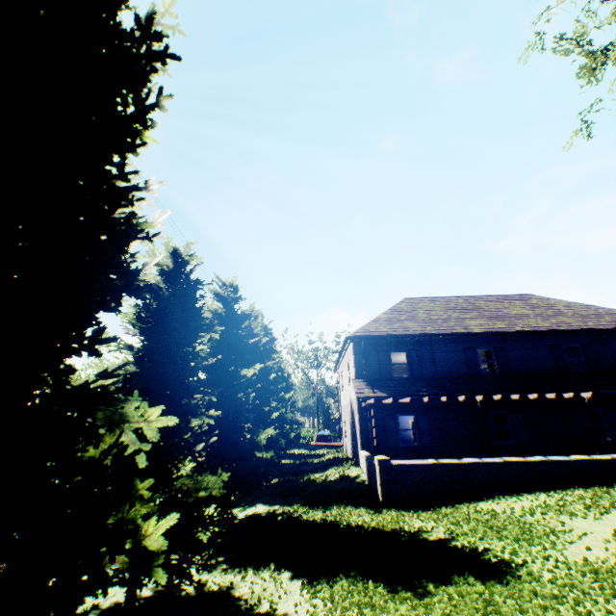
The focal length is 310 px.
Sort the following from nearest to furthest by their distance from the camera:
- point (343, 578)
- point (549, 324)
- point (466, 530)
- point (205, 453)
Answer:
point (343, 578), point (466, 530), point (205, 453), point (549, 324)

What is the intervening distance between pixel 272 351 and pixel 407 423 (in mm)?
11791

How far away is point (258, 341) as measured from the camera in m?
19.7

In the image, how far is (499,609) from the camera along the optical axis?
4926 millimetres

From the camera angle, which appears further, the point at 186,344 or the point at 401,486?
the point at 401,486

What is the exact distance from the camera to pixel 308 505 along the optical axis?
484 inches

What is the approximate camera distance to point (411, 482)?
36.6 ft

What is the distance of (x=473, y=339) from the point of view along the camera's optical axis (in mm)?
18078

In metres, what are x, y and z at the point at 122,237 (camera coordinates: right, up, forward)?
(-2.68, 1.02, 4.46)

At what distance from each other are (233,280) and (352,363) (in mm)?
8286

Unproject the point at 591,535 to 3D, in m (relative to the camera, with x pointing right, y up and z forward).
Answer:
(6.47, -5.20, 7.04)

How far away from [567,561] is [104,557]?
799cm

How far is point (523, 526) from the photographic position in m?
7.92

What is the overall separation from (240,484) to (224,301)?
793 cm

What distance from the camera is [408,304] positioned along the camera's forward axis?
23.0m

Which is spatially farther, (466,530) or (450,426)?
(450,426)

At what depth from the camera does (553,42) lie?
11609 mm

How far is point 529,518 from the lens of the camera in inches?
334

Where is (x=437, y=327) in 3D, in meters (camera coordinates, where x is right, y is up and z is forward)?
(7.86, -1.20, 18.70)

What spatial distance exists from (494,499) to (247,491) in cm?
879

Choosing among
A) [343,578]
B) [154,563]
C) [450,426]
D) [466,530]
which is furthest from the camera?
[450,426]

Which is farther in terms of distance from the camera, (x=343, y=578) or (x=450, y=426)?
(x=450, y=426)

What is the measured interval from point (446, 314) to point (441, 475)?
12.1 m
